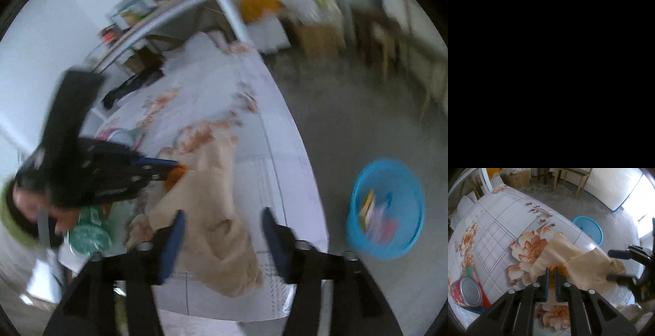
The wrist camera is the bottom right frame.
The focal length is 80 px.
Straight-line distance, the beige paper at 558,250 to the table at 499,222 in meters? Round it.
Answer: Straight line: 0.16m.
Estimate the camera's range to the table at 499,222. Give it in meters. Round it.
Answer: I'd say 0.16m.
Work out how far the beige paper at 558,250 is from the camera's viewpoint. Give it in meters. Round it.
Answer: Roughly 0.15m.
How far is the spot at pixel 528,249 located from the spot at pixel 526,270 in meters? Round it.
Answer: It comes to 0.04m.
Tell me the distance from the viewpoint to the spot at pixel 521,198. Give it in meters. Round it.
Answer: The spot at pixel 521,198 sits about 0.19m away.
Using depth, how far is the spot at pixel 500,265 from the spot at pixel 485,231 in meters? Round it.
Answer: Estimated: 0.11m.
